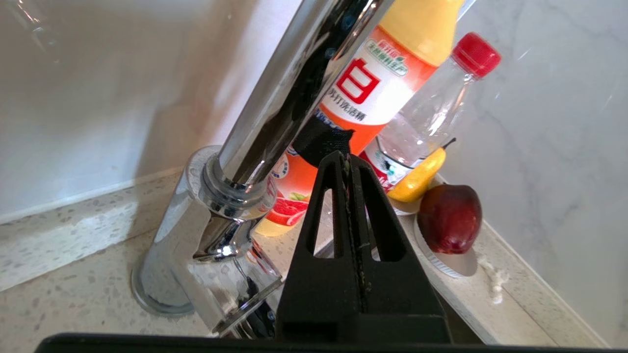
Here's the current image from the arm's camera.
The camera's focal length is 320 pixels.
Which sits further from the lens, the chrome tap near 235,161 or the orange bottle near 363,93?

That would be the orange bottle.

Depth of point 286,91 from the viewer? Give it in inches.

Close to 4.4 inches.

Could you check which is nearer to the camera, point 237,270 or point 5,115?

Going with point 5,115.

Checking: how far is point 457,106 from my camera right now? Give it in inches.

About 9.4 inches.

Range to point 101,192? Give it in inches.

Its depth is about 6.8 inches.

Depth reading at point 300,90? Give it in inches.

That's 4.4 inches.

